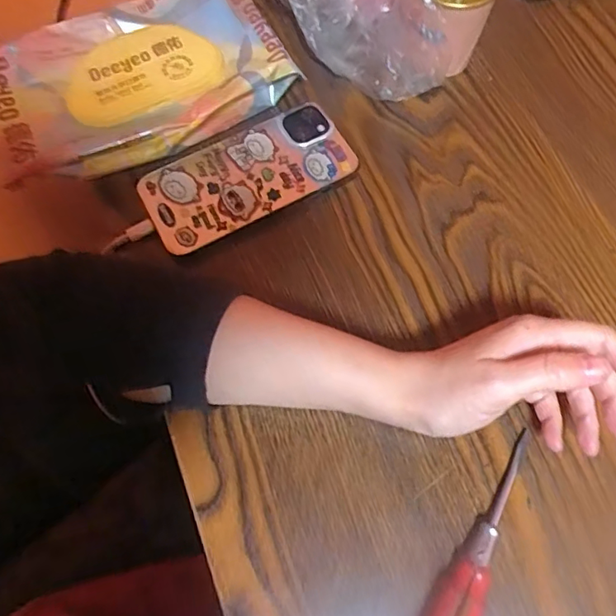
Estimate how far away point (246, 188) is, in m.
0.378
